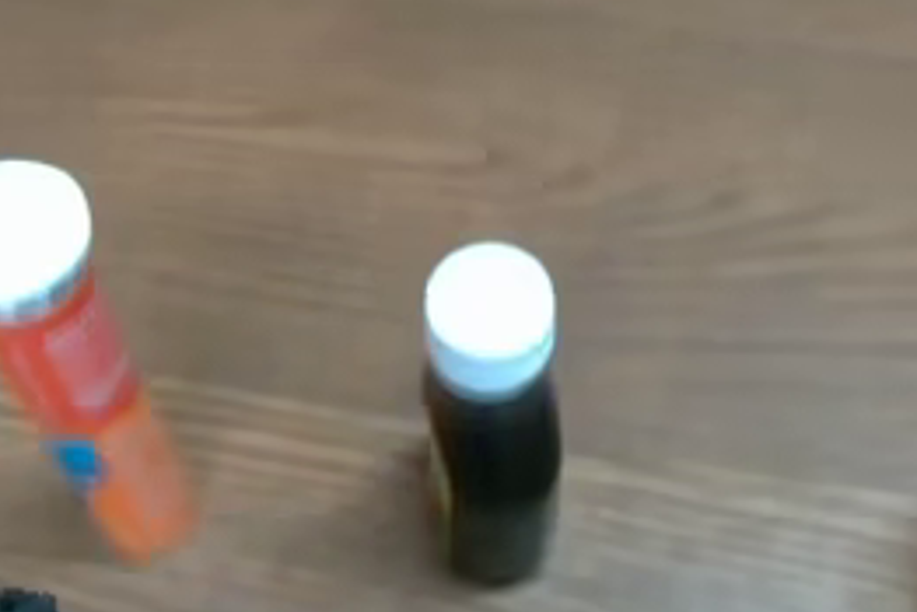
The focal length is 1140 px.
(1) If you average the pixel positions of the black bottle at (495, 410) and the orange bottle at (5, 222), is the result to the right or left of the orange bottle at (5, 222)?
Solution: right
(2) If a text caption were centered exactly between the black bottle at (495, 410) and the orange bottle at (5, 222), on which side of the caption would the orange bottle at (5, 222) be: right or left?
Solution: left
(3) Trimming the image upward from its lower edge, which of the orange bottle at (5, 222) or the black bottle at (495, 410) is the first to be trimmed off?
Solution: the black bottle
